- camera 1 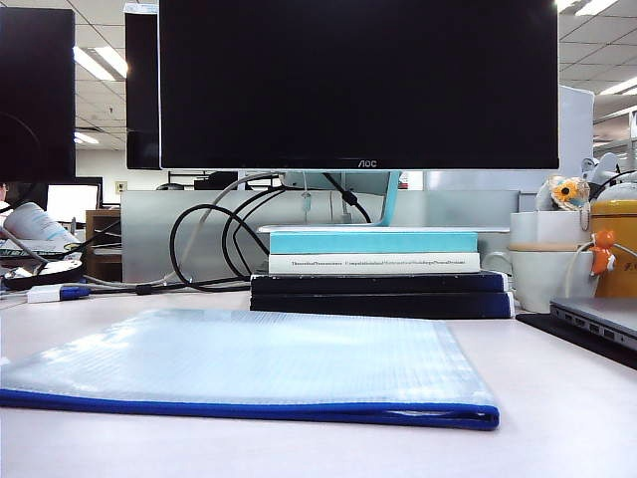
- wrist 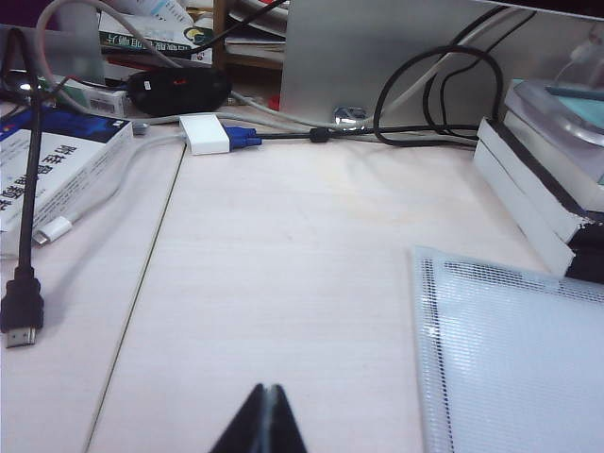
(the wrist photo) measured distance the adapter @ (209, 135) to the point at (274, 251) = 0.171 m
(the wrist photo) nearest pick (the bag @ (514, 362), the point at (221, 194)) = The bag @ (514, 362)
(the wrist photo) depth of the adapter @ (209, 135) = 0.430 m
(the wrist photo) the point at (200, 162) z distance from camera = 0.412 m
